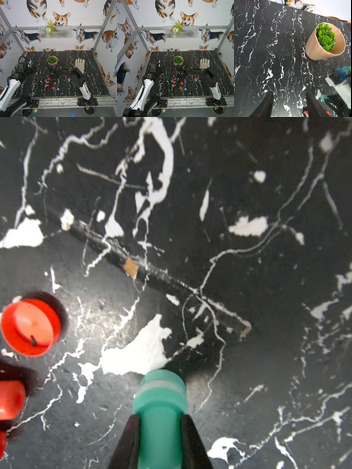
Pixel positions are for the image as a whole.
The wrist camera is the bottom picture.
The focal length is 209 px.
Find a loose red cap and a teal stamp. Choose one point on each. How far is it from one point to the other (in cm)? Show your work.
Loose red cap: at (30, 328), depth ≈ 9.6 cm
Teal stamp: at (159, 417), depth ≈ 8.4 cm
Difference across the image ≈ 6.8 cm
Depth difference = 9.6 − 8.4 = 1.2 cm
Distance = √(difference across the image² + depth difference²) = √(6.8² + 1.2²) = 6.9 cm
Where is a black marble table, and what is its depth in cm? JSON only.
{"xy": [294, 214], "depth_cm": 7.8}
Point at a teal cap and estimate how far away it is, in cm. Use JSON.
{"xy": [160, 377], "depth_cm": 9.7}
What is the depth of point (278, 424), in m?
0.107
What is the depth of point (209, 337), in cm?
9.5
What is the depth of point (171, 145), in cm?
7.4
